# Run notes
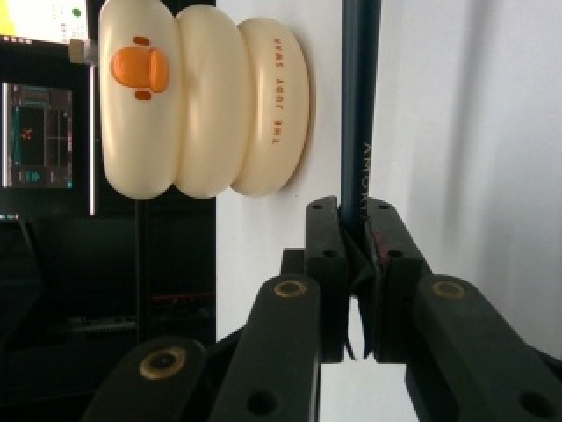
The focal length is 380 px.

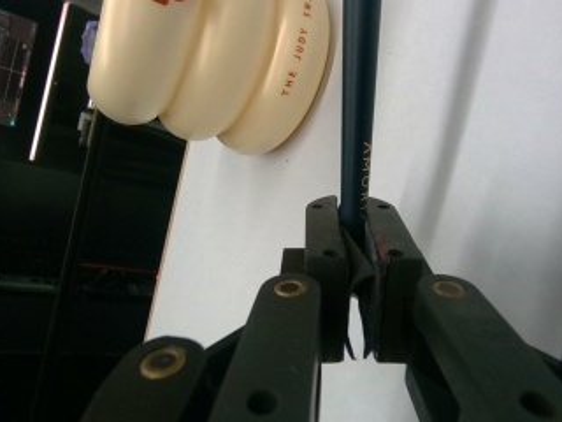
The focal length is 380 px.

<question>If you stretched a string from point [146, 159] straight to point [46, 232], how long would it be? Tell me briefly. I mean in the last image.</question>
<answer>About 44.3 cm.</answer>
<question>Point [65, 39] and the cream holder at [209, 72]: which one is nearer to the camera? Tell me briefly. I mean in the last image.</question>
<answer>That would be the cream holder at [209, 72].</answer>
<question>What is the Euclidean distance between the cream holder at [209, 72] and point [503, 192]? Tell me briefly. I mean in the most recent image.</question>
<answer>Around 12.4 cm.</answer>
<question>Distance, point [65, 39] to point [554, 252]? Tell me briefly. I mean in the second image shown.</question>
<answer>~152.6 cm</answer>
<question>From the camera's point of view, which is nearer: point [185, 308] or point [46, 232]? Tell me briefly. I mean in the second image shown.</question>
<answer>Going with point [185, 308].</answer>
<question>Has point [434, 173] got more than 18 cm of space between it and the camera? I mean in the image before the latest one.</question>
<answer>no</answer>
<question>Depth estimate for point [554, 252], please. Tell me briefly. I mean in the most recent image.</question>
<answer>8.7 cm from the camera.</answer>
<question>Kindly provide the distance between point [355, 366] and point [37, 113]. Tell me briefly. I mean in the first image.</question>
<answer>I'd say 147.5 cm.</answer>
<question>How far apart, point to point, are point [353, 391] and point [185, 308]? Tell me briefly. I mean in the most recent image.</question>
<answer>Best guess: 21.3 cm.</answer>
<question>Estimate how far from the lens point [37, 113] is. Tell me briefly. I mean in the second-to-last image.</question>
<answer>About 131.7 cm.</answer>
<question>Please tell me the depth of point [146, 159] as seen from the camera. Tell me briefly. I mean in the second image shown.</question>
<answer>156.4 cm or so.</answer>
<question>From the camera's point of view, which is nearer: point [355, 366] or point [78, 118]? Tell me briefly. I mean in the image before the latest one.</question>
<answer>It's point [355, 366].</answer>
